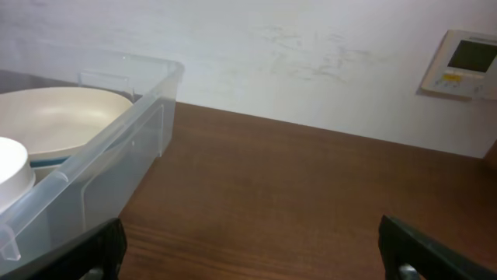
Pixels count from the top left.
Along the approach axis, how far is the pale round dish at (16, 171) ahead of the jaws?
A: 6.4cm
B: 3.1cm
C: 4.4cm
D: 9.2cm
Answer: A
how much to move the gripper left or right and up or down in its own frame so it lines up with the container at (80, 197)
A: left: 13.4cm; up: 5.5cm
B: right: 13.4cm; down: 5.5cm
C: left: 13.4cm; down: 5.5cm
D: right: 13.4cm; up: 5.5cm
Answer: C
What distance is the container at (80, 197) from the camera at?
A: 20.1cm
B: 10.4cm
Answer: A
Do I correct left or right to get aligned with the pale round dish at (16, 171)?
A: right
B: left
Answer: B
